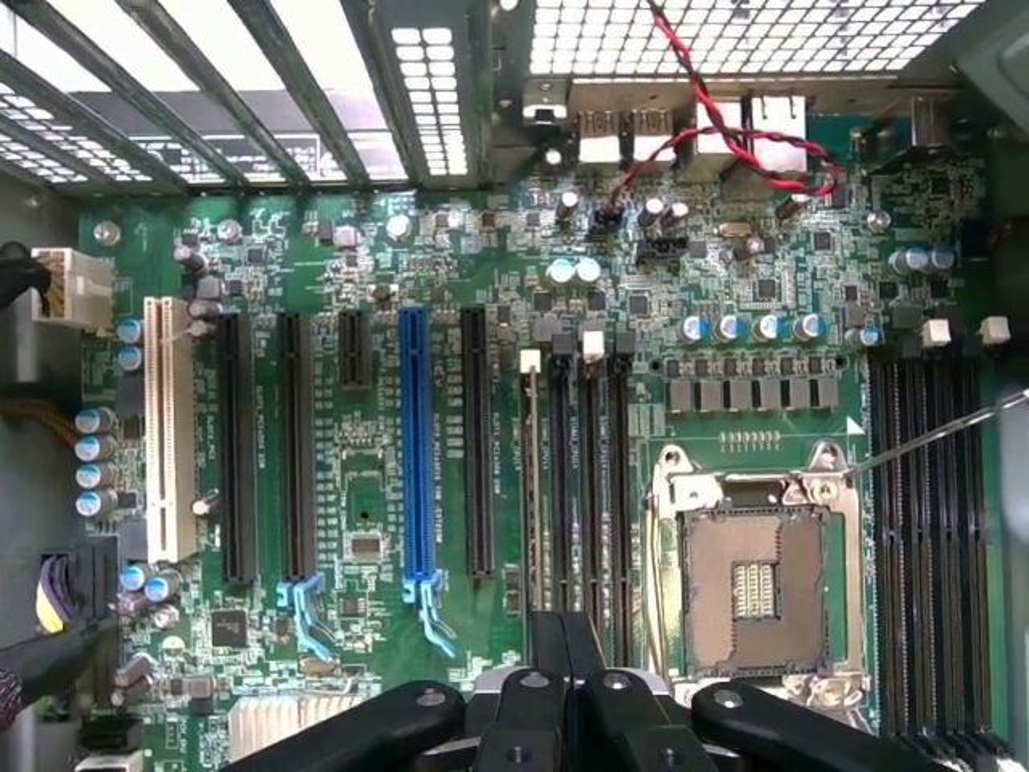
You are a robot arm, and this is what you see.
gripper opening for the square processor socket at pixel (751, 562): 4.9 cm
the motherboard at pixel (394, 425) depth value: 22.1 cm
measured depth of the square processor socket at pixel (751, 562): 22.2 cm
